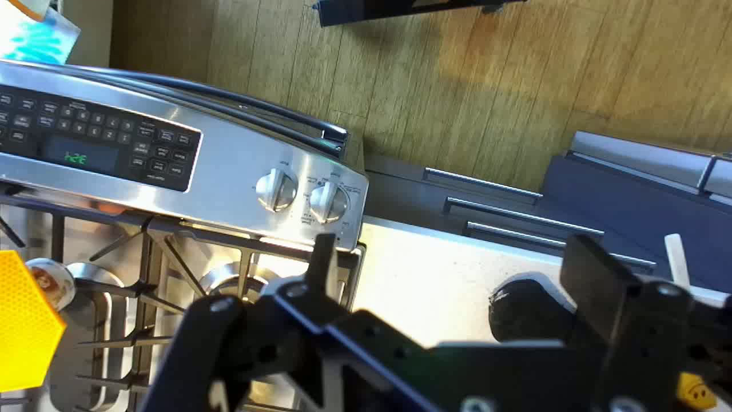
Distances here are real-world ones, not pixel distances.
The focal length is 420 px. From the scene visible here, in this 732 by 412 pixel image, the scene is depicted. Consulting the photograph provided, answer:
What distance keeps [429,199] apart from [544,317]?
45.0cm

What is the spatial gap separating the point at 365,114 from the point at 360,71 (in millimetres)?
144

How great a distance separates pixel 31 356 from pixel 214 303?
1.678ft

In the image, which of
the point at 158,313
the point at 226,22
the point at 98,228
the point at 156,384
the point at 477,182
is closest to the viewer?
the point at 156,384

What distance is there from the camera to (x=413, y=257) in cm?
61.2

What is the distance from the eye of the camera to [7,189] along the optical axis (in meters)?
0.533

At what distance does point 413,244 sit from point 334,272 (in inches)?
18.39

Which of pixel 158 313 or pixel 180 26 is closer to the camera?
pixel 158 313

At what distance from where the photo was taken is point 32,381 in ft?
1.542

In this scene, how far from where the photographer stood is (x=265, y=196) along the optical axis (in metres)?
0.545

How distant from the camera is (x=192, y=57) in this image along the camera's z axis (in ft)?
4.642

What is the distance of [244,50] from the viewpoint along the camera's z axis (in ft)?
4.623

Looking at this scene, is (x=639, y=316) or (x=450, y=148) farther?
(x=450, y=148)

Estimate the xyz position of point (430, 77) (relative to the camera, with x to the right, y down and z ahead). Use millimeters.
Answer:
(209, -446, 1439)

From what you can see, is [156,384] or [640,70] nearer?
[156,384]

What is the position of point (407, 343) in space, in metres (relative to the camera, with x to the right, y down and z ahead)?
(0.008, 0.029, 0.089)

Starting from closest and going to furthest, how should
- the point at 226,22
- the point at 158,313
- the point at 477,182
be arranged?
the point at 158,313
the point at 477,182
the point at 226,22

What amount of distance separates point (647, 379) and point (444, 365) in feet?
0.121

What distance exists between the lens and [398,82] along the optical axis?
1440 mm

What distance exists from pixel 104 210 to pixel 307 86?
0.991 metres

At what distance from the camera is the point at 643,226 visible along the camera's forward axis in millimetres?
1005

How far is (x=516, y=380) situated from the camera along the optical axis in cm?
8.7

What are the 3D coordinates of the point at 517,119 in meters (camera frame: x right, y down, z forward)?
(0.523, -0.312, 1.485)
